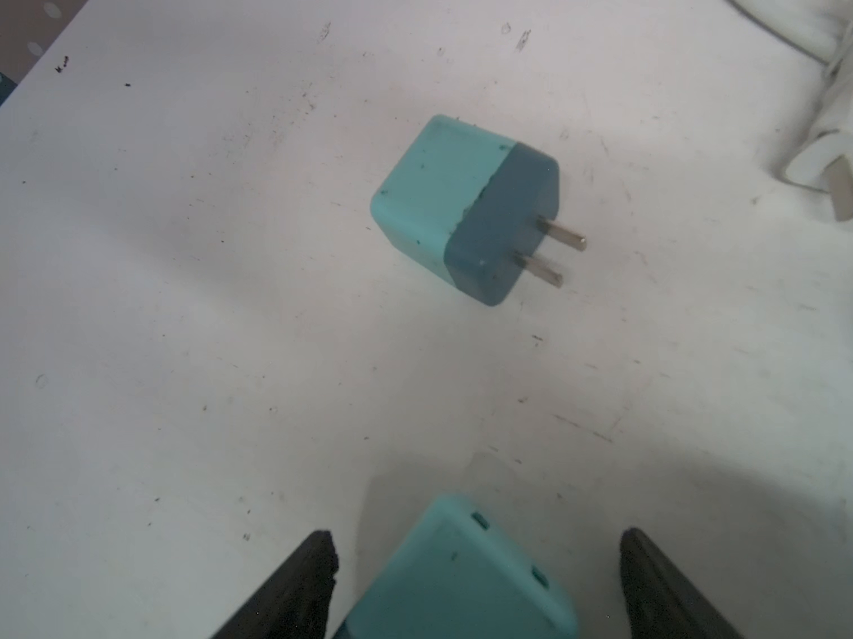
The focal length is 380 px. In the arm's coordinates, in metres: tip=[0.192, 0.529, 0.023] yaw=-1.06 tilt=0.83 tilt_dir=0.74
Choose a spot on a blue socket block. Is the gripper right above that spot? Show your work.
Blue socket block: pixel (461, 608)
Spot straight below the gripper: (471, 548)
Gap right in the picture ~ 0.001 m
Gap up in the picture ~ -0.009 m
Picture right, in the arm's axes = (cos(yaw), sin(yaw)) = (cos(-1.06), sin(-1.06)) = (0.489, -0.872)
Picture up, in the arm's axes = (-sin(yaw), cos(yaw)) = (0.872, 0.489)
Move = gap right * picture right + gap up * picture up = 0.001 * (0.489, -0.872) + (-0.009) * (0.872, 0.489) = (-0.007, -0.005) m
Goal = tip + move = (0.192, 0.529) + (-0.007, -0.005) = (0.185, 0.524) m
Length of the move = sqrt((-0.007)**2 + (-0.005)**2) = 0.009 m
Lined up (within 0.02 m)? 0.009 < 0.02, so yes
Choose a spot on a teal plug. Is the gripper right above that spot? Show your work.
Teal plug: pixel (464, 205)
Spot straight below the gripper: (471, 548)
Gap right in the picture ~ 0.002 m
Gap up in the picture ~ 0.081 m
Picture right, in the arm's axes = (cos(yaw), sin(yaw)) = (cos(-1.06), sin(-1.06)) = (0.489, -0.872)
Picture up, in the arm's axes = (-sin(yaw), cos(yaw)) = (0.872, 0.489)
Move = gap right * picture right + gap up * picture up = 0.002 * (0.489, -0.872) + 0.081 * (0.872, 0.489) = (0.072, 0.038) m
Goal = tip + move = (0.192, 0.529) + (0.072, 0.038) = (0.264, 0.567) m
Length of the move = sqrt(0.072**2 + 0.038**2) = 0.081 m
Lined up (within 0.02 m)? 0.081 >= 0.02, so no
